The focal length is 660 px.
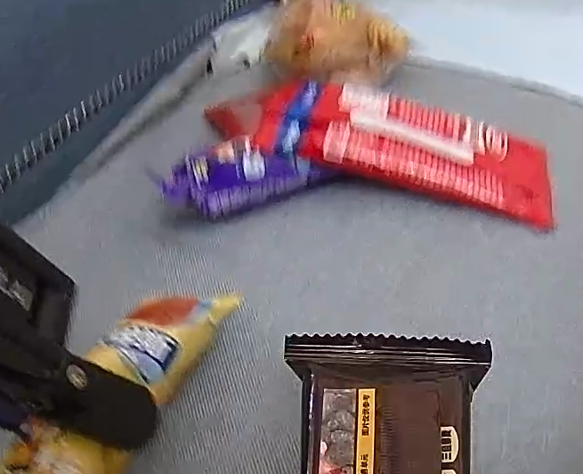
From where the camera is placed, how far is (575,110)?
0.362 meters

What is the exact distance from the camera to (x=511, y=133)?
0.344 m

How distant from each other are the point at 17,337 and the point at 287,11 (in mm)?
305

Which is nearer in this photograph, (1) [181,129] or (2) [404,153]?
(2) [404,153]

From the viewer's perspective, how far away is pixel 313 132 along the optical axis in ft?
0.975

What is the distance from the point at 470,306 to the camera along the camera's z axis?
0.253m

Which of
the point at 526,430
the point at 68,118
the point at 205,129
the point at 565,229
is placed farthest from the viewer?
the point at 205,129

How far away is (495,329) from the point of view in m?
0.243

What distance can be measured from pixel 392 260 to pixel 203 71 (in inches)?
7.74

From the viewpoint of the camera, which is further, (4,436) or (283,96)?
(283,96)

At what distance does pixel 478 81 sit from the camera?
387 mm

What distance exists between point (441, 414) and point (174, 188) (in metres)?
0.186

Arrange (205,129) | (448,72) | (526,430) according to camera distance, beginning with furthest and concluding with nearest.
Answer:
(448,72) → (205,129) → (526,430)

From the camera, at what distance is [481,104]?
0.367 metres

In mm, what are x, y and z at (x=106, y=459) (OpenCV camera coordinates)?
(-51, 58, 168)

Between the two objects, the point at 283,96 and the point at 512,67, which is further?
the point at 512,67

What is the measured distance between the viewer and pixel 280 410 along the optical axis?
221 mm

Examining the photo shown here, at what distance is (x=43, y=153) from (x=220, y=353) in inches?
5.68

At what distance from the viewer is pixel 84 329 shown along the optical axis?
0.836ft

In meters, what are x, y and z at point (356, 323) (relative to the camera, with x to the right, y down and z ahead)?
(0.024, 0.033, 0.249)

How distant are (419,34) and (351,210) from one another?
0.672 ft

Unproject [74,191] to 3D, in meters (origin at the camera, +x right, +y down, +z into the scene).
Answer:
(-0.109, -0.025, 0.323)

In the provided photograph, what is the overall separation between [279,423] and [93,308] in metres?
0.096
